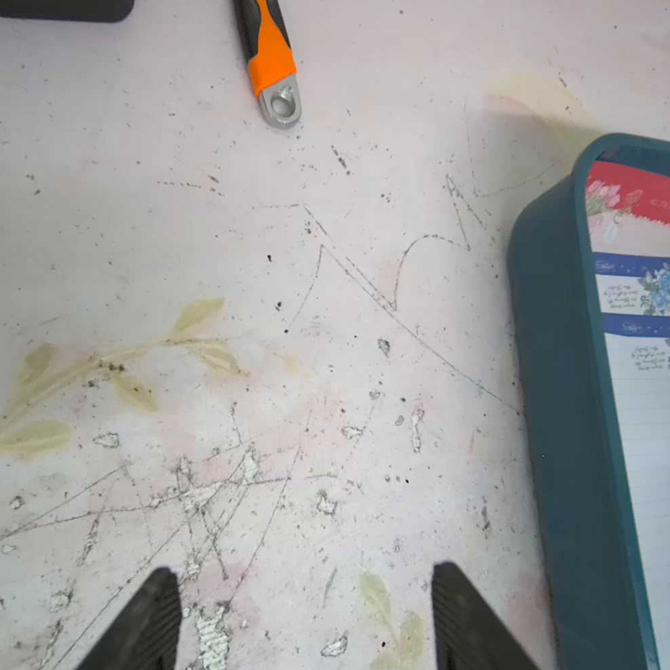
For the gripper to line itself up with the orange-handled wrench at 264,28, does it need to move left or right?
left
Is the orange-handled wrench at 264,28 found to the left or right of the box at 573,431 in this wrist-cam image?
left
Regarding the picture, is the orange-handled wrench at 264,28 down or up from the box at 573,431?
up
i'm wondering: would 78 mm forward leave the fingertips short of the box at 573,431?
yes
